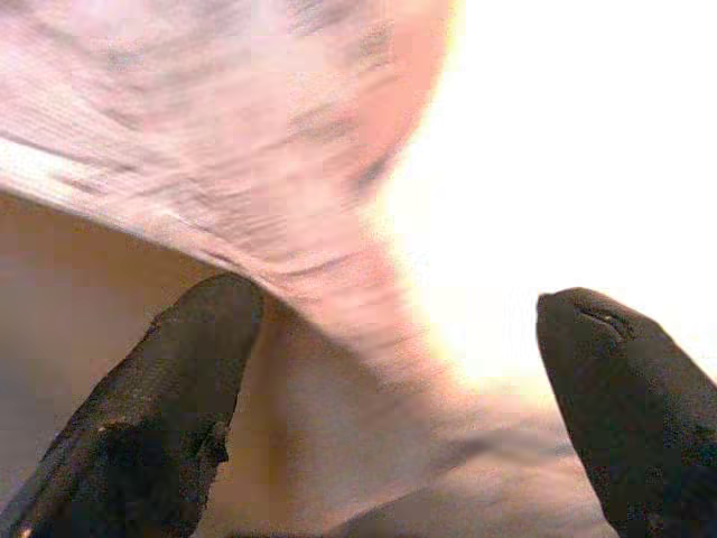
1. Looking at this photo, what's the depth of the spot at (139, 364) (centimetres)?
7
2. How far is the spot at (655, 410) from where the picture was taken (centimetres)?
7
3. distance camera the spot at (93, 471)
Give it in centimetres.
6
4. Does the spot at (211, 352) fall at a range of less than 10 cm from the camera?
Yes.
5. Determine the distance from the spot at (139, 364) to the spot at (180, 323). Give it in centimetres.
1
